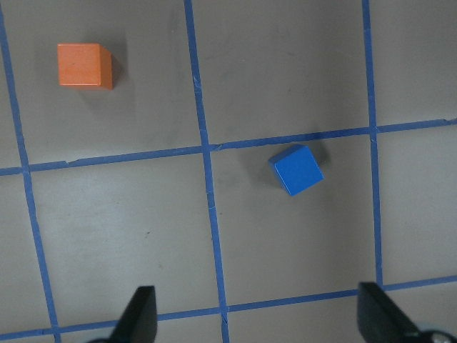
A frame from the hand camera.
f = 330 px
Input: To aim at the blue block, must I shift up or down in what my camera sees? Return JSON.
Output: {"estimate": "up"}
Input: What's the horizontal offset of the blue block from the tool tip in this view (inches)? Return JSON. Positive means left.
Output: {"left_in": -2.8}
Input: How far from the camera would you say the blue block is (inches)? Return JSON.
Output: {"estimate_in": 16.5}
